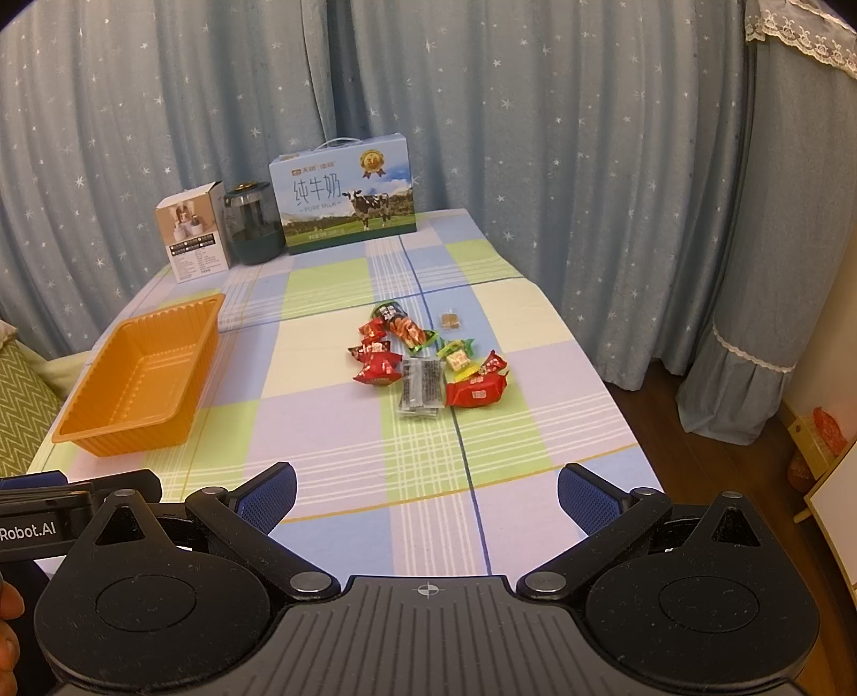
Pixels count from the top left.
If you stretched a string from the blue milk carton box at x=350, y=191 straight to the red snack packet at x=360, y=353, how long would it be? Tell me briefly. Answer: 43 cm or so.
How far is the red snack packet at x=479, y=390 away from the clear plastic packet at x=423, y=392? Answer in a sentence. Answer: That's roughly 6 cm.
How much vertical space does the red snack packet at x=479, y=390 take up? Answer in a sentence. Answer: It stands 3 cm high.
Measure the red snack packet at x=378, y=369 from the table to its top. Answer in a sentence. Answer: I'd say 3 cm.
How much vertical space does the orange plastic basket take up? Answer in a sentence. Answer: It's 7 cm tall.
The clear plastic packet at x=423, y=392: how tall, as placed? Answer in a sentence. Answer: It stands 2 cm high.
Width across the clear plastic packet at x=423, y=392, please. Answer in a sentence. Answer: My estimate is 4 cm.
